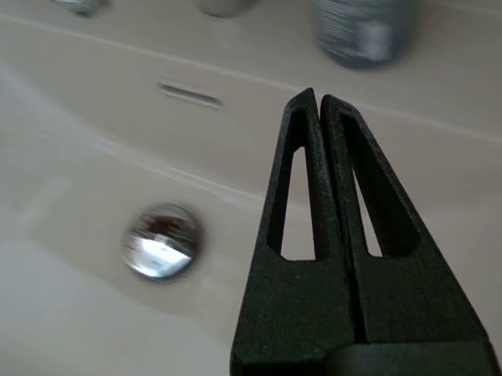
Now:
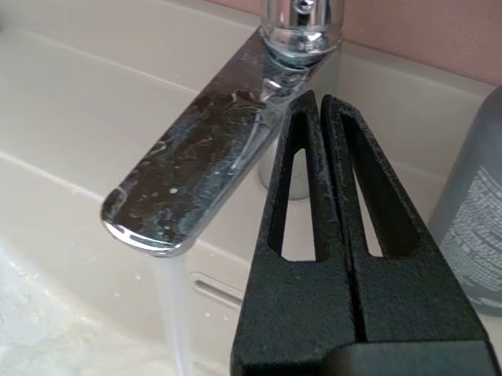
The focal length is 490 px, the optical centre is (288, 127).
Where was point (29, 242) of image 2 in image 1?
[53, 90]
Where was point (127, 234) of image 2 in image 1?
[60, 1]
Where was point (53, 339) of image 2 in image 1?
[82, 158]
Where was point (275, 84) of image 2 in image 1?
out of view
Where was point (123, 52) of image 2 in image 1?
out of view
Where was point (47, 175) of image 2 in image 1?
[51, 30]
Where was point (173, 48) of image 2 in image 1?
out of view
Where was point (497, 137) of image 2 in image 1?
out of view
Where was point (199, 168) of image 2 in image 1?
out of view
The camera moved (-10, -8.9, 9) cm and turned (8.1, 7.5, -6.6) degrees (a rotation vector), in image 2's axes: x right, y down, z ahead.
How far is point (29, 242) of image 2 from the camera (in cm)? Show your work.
In image 1: (53, 90)
Lens distortion: small
Without the rotation = (53, 90) rotated by (-8.1, -7.5, 6.6) degrees = (-28, 127)
Shift in y = 127 − 242 = -115 px
Pixels from centre = 127 − 127 = 0 px
Depth = (focal length × move down − pixels from centre × move ahead) ÷ shift = (490 × (-8.9) − 0 × 9) ÷ (-115) = (-4361 − 0) ÷ (-115) = -4361 ÷ (-115) = 37.9 cm
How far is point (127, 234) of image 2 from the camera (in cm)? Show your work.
In image 1: (60, 1)
Lens distortion: small
Without the rotation = (60, 1) rotated by (-8.1, -7.5, 6.6) degrees = (-2, 37)
Shift in y = 37 − 234 = -197 px
Pixels from centre = 37 − 127 = -90 px
Depth = (focal length × move down − pixels from centre × move ahead) ÷ shift = (490 × (-8.9) − (-90) × 9) ÷ (-197) = (-4361 − (-810)) ÷ (-197) = -3551 ÷ (-197) = 18.0 cm
